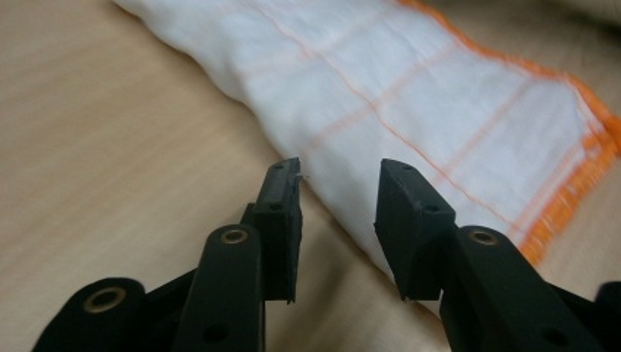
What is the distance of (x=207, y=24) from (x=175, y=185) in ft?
0.29

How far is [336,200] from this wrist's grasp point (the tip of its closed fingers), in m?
0.01

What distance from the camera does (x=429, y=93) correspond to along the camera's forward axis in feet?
0.56

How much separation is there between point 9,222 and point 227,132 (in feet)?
0.30

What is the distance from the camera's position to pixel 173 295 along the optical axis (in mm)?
63

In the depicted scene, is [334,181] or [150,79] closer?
[334,181]

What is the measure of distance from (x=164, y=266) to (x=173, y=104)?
81mm

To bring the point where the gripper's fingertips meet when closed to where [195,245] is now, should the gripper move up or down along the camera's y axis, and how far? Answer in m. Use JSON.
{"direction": "down", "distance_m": 0.019}

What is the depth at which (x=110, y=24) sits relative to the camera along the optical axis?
0.19m

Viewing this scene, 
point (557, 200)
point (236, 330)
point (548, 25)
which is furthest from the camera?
point (548, 25)

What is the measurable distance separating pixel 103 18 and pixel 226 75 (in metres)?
0.10

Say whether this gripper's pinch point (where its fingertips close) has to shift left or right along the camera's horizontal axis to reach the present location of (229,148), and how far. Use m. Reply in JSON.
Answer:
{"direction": "left", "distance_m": 0.047}

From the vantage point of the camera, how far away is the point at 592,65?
194 millimetres

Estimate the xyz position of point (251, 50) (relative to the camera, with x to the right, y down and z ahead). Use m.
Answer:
(-0.030, -0.063, 0.160)

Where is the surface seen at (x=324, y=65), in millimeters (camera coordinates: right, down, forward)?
(7, -58, 167)

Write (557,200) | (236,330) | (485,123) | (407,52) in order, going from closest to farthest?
1. (236,330)
2. (557,200)
3. (485,123)
4. (407,52)

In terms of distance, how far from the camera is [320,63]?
6.60 inches

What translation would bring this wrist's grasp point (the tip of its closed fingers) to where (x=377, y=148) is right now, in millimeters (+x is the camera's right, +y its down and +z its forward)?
(19, -19, 25)

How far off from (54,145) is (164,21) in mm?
84

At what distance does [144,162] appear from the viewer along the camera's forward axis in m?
0.14

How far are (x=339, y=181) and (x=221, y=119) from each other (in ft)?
0.23

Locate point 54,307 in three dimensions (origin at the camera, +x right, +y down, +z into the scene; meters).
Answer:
(-0.088, 0.045, 0.109)

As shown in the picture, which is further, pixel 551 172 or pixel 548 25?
pixel 548 25

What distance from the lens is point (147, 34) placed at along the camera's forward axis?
0.602 feet

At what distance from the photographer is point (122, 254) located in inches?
4.71

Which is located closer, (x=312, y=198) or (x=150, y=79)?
(x=312, y=198)

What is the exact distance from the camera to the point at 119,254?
119 mm
